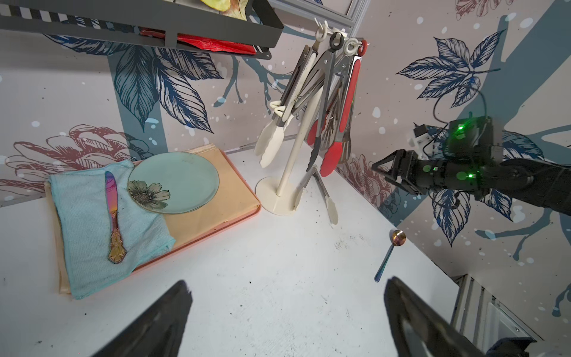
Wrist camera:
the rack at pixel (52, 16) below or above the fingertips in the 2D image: Above.
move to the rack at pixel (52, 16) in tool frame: Left: 0.25 metres, then up: 0.13 metres, then forward: 0.20 metres.
